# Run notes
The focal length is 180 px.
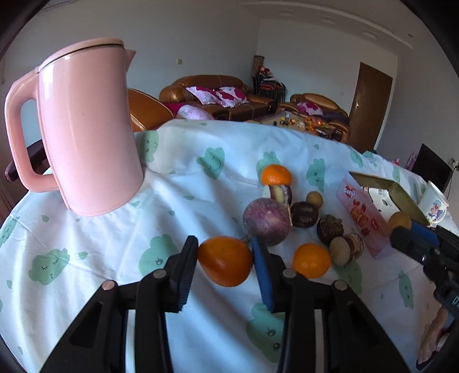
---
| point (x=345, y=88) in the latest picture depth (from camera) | 278.2cm |
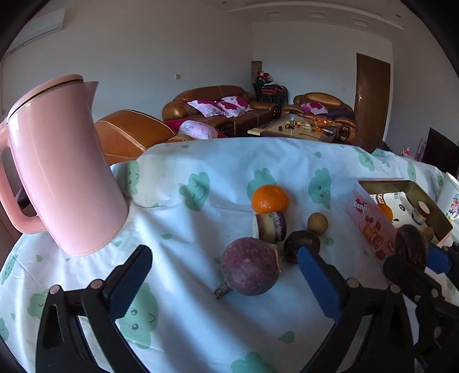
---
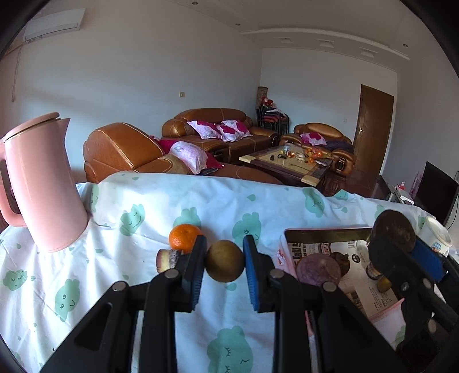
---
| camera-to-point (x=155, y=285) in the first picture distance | 7.0cm |
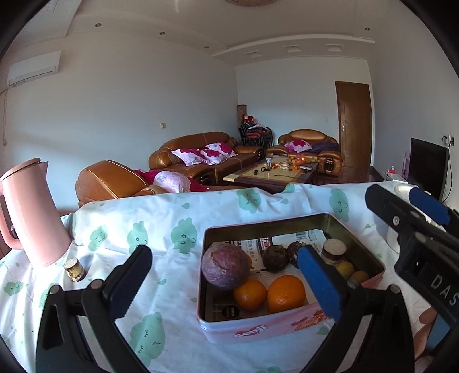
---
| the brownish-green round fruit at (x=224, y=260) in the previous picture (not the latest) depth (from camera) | 10.2cm |
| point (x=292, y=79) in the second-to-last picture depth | 343.6cm |
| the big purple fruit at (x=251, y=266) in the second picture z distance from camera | 11.9cm |
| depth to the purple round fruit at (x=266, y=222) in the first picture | 15.6cm |
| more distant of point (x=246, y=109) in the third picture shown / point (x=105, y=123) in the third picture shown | point (x=246, y=109) in the third picture shown |
